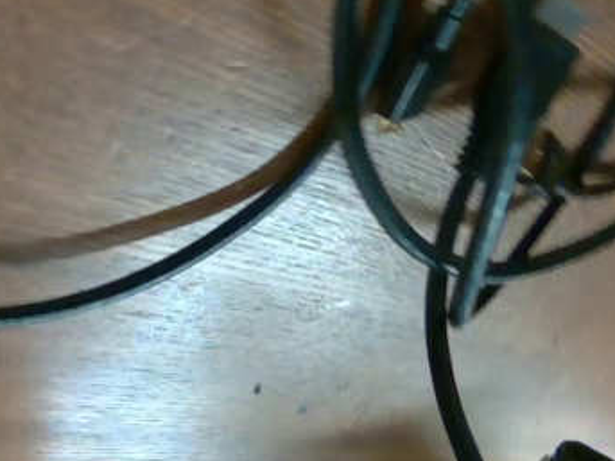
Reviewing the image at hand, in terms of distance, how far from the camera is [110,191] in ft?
0.496

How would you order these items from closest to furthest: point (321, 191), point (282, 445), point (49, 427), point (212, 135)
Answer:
point (212, 135)
point (321, 191)
point (49, 427)
point (282, 445)

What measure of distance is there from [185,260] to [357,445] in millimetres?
152

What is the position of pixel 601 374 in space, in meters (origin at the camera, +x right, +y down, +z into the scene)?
(0.158, 0.077, 0.316)

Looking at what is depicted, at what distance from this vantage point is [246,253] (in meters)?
0.180

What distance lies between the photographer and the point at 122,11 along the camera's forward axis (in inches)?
5.01

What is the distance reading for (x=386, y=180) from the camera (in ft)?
0.598

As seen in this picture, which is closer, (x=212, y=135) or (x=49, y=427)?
(x=212, y=135)

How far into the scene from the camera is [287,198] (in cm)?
17.1

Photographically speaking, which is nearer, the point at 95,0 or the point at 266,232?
the point at 95,0

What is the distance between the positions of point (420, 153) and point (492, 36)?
3.7cm

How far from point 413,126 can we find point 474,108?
0.066 feet

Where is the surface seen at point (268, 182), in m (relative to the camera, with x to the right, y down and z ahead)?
(-0.011, -0.014, 0.167)

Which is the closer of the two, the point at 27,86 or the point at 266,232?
the point at 27,86

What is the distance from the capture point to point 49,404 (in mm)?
190

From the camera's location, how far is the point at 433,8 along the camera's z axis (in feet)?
0.502

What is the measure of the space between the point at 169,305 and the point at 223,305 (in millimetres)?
18

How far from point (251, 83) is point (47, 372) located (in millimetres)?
113

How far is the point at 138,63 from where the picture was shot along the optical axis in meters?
0.135

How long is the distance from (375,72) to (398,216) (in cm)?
4.9

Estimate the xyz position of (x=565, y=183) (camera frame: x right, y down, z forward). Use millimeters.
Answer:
(91, -16, 211)

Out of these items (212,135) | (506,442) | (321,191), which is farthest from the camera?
(506,442)

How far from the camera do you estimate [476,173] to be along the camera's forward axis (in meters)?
0.190
